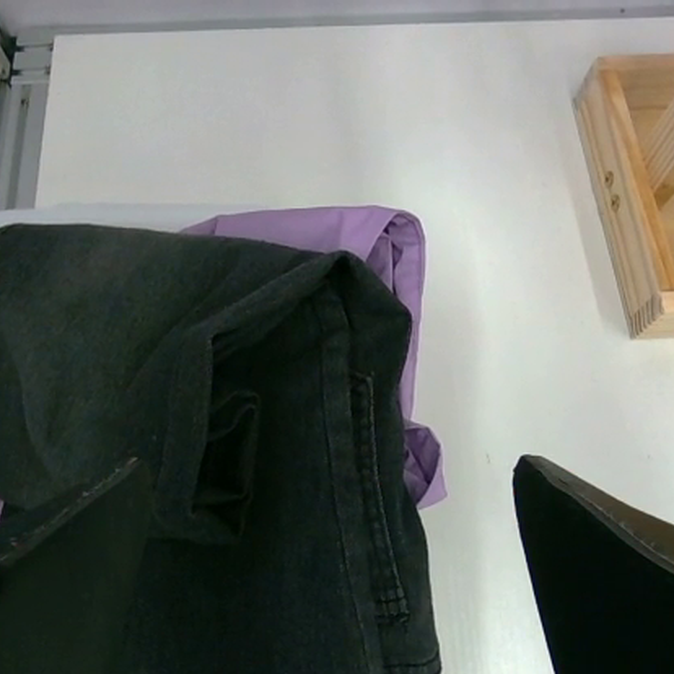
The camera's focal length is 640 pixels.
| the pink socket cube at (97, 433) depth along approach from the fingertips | Pink socket cube not visible. |
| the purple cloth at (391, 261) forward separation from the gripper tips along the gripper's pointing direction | 17.4 centimeters. |
